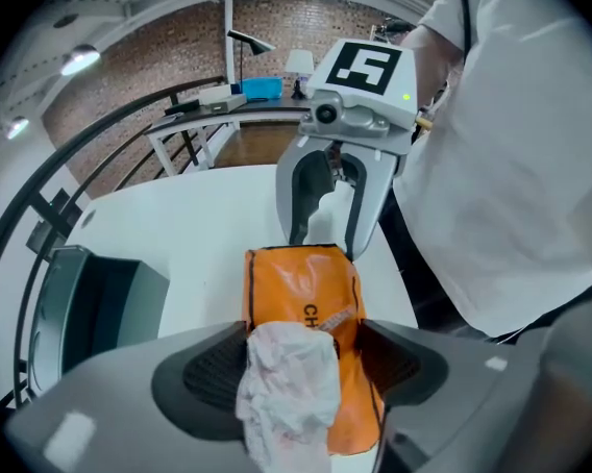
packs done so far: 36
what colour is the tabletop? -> white
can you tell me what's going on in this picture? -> two grippers are at an orange packet with a crumpled white tissue in front of it, over a white table in a room with a brick wall.
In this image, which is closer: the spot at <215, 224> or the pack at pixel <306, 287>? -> the pack at pixel <306, 287>
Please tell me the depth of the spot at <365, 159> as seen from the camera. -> about 11.6 centimeters
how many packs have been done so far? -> 36 packs have been done so far.
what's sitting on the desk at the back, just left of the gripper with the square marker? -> it's a small table lamp with a pale shade.
